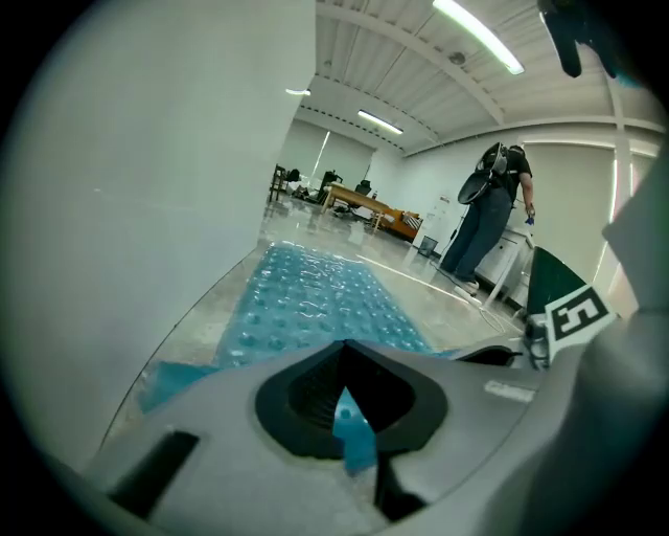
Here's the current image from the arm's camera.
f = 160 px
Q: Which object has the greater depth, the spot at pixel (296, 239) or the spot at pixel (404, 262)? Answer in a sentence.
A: The spot at pixel (404, 262) is further away.
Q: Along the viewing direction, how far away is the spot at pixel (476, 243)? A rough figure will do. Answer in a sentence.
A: The depth is 52 in.
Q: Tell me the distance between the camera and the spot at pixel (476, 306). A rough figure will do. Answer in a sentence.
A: That's 30 in.
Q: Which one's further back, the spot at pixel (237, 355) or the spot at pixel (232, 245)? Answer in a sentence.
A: The spot at pixel (232, 245) is deeper.
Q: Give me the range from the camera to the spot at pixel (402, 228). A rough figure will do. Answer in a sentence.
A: Its depth is about 133 in.
